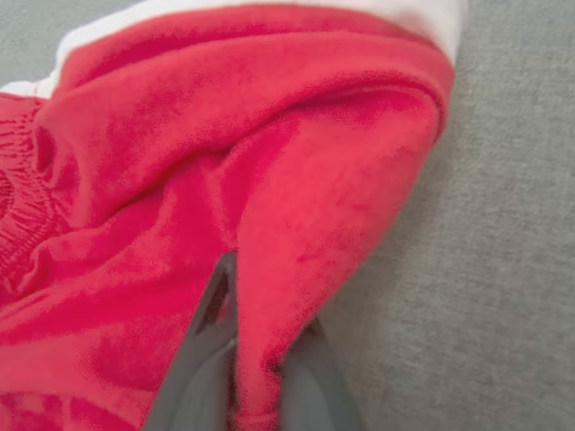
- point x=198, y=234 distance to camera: 4.9 in
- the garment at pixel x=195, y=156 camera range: 5.1 in
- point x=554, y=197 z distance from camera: 4.0 in
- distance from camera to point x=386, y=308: 4.0 in
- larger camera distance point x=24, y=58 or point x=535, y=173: Point x=24, y=58
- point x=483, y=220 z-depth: 4.1 in
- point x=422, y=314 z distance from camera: 3.9 in
